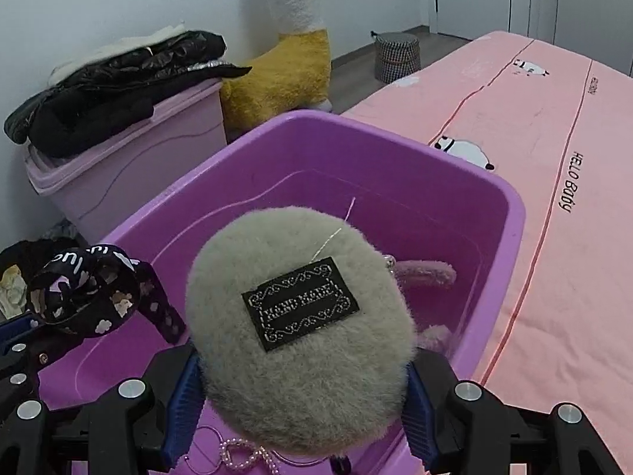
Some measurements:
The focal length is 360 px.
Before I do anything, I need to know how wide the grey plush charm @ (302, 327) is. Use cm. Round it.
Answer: Maybe 6 cm.
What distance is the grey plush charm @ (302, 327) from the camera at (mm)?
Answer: I'd say 89 mm.
